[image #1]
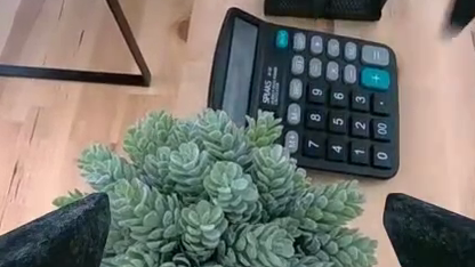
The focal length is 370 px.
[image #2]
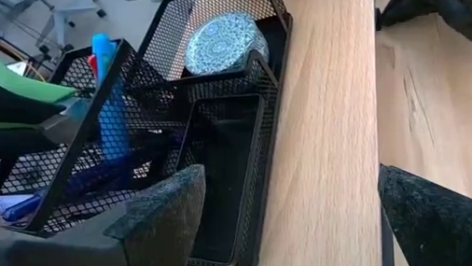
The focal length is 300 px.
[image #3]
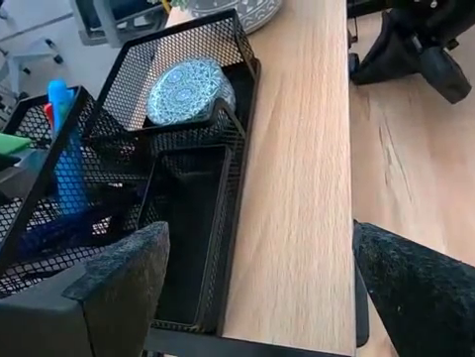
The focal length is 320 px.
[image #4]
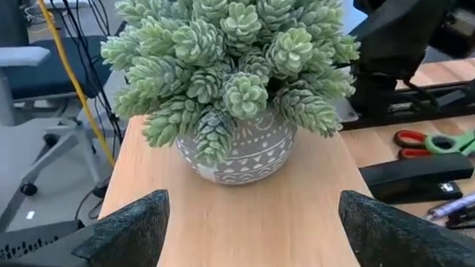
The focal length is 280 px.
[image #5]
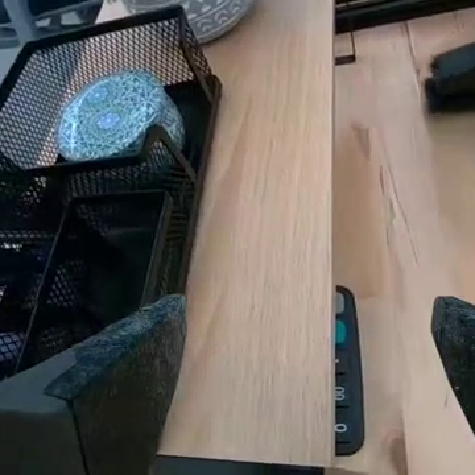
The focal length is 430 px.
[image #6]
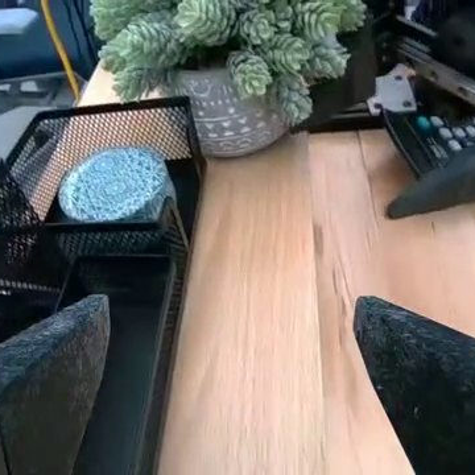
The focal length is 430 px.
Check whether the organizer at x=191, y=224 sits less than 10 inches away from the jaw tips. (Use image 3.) Yes.
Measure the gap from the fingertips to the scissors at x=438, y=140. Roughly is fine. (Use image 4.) About 16 inches.
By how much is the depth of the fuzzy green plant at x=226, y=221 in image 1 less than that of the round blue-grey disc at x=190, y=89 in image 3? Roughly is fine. 3 inches.
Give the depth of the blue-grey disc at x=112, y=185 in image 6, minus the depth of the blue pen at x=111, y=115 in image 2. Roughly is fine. 3 inches.
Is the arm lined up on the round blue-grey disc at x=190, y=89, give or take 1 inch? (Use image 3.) No.
